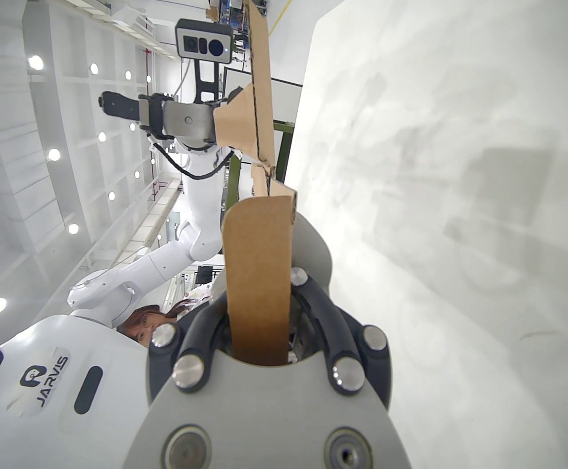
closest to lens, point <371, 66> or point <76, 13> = point <371, 66>
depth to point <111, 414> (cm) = 28.3
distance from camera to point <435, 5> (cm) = 19.7
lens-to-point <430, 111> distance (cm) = 21.0
